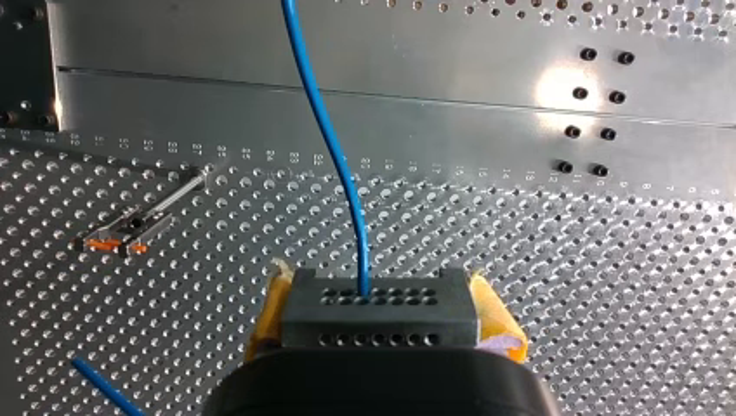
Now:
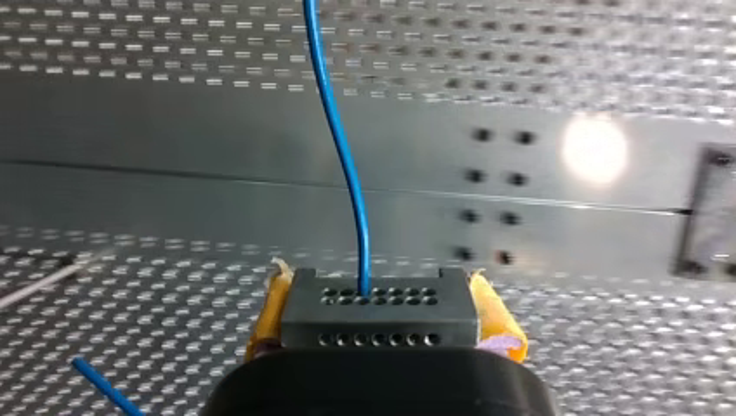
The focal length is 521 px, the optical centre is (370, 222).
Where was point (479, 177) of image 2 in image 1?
[583, 94]
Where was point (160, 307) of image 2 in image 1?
[280, 217]
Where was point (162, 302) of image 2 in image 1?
[282, 212]
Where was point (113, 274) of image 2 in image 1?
[239, 185]
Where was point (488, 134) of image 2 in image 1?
[592, 53]
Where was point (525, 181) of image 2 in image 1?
[624, 98]
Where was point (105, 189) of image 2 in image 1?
[233, 105]
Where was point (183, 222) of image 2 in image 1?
[305, 137]
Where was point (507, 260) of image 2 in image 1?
[602, 172]
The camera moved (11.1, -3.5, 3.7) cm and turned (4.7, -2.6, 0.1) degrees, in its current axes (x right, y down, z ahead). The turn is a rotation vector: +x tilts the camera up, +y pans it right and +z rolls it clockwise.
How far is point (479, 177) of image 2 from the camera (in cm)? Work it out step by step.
In image 1: (583, 94)
Lens distortion: small
Without the rotation = (583, 94) rotated by (-4.7, 2.6, -0.1) degrees = (607, 136)
Parallax in x = 607 - 479 = 128 px
Pixels from centre = 607 - 370 = 237 px
Depth = (focal length × move right - pixels from centre × move ahead) / parallax = (521 × 11.1 - 237 × 3.7) / 128 = (5783.1 - 876.9) / 128 = 4906.2 / 128 = 38.3 cm
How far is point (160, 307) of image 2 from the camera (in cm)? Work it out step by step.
In image 1: (280, 217)
Lens distortion: small
Without the rotation = (280, 217) rotated by (-4.7, 2.6, -0.1) degrees = (304, 260)
Parallax in x = 304 - 160 = 144 px
Pixels from centre = 304 - 370 = -66 px
Depth = (focal length × move right - pixels from centre × move ahead) / parallax = (521 × 11.1 - (-66) × 3.7) / 144 = (5783.1 - (-244.2)) / 144 = 6027.3 / 144 = 41.9 cm
